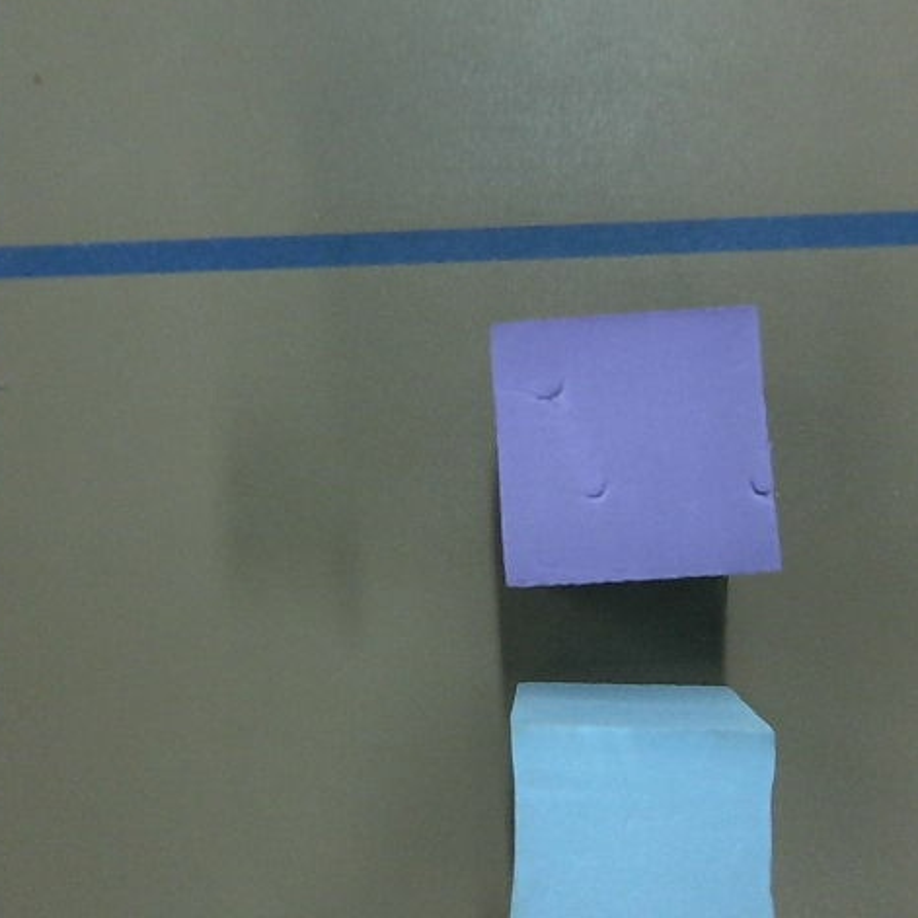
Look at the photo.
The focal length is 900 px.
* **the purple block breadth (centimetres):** 6
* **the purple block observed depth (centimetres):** 20
